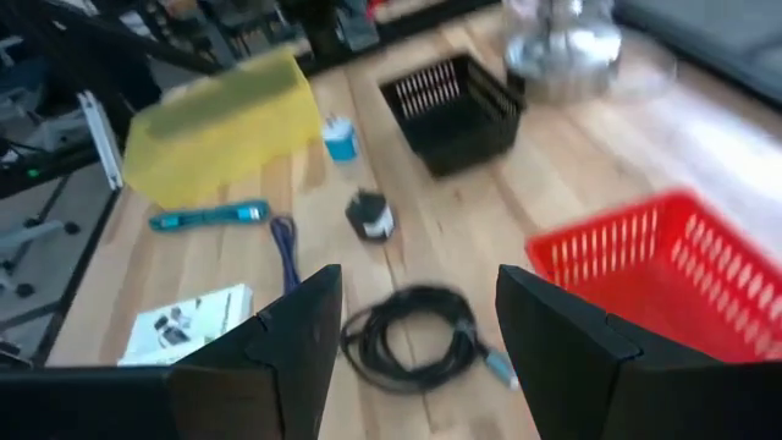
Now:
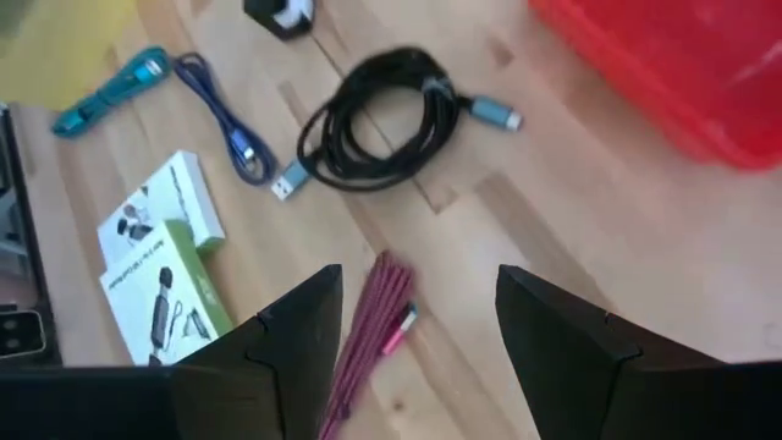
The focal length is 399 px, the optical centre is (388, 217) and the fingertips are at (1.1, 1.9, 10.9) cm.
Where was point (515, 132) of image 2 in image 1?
[515, 391]
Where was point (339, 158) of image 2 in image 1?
[370, 350]
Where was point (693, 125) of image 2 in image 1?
out of view
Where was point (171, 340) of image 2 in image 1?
out of view
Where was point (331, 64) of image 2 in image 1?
[390, 273]
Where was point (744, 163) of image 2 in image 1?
out of view
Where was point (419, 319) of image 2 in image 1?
out of view
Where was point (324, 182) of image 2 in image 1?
[350, 364]
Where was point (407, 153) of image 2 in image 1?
[428, 373]
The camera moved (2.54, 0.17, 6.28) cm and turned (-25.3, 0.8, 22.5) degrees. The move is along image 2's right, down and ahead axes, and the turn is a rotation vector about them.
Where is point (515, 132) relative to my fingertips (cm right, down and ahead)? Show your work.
In image 1: (515, 391)
Lens distortion: small, but the parallax is too slight for a reliable depth
Estimated depth ≈ 21.3 cm
Right of the camera = (x - centre x) × depth / focal length = (515 - 388) × 21.3 / 399 = 6.8 cm
Down from the camera = (y - centre y) × depth / focal length = (132 - 217) × 21.3 / 399 = -4.5 cm
Offset = (right, down, depth) - fingertips = (6.8, -4.5, 21.3) - (1.1, 1.9, 10.9) = (5.7, -6.4, 10.4) cm
Would closing now pinch that exact spot? no
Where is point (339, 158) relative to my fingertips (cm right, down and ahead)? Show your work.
In image 1: (370, 350)
Lens distortion: small
Corrected for the turn = (370, 350) rotated by (25.3, -0.8, -22.5) degrees = (382, 171)
Disparity in x = 382 - 339 = 43 px
Pixels from centre = 382 - 388 = -6 px
Depth = (focal length × move right - pixels from centre × move ahead) / disparity = (399 × 2.54 - (-6) × 6.28) / 43 = (1013.46 - (-37.68)) / 43 = 1051.14 / 43 = 24.4 cm
Right of the camera = (x - centre x) × depth / focal length = (339 - 388) × 24.4 / 399 = -3.0 cm
Down from the camera = (y - centre y) × depth / focal length = (158 - 217) × 24.4 / 399 = -3.6 cm
Offset = (right, down, depth) - fingertips = (-3.0, -3.6, 24.4) - (1.1, 1.9, 10.9) = (-4.1, -5.5, 13.5) cm
Would closing now pinch that exact spot? no
